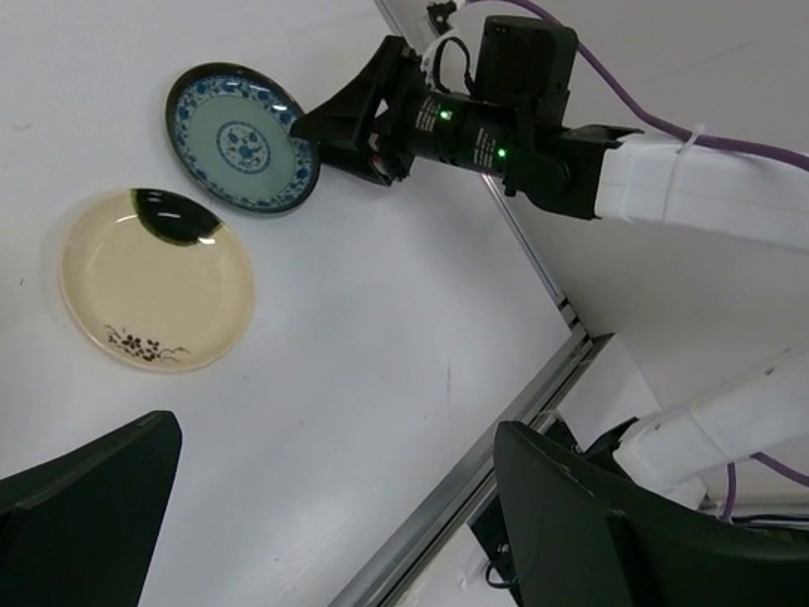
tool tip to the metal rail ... 421 mm
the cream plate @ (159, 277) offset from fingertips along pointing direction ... 268 mm
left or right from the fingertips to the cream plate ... Left
